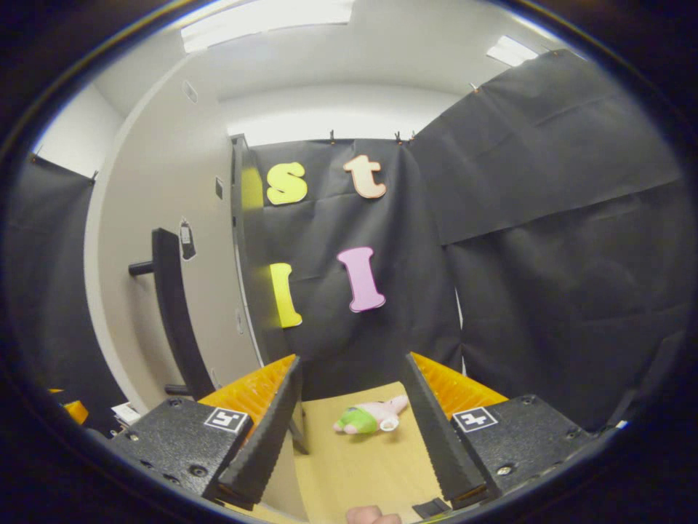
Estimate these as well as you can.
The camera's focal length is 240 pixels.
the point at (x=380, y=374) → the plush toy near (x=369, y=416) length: 44.6 cm
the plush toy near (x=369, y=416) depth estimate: 55.6 cm
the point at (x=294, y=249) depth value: 101.2 cm
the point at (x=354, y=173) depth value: 109.7 cm
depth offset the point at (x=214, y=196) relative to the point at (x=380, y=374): -63.6 cm
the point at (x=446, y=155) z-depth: 92.1 cm
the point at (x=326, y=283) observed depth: 100.2 cm
